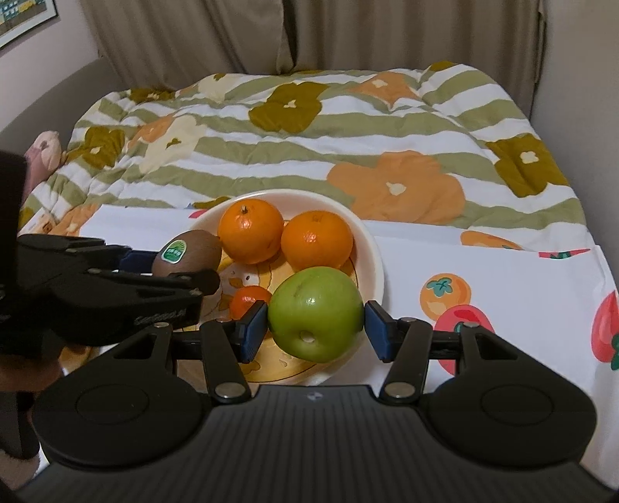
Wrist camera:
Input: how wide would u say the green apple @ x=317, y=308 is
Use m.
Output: roughly 0.044 m
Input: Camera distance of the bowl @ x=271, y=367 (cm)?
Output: roughly 19.9 cm
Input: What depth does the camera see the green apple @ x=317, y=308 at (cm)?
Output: roughly 12.0 cm
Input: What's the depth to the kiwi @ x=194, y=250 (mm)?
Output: roughly 201 mm
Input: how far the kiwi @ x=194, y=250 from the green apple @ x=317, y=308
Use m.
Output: roughly 0.122 m
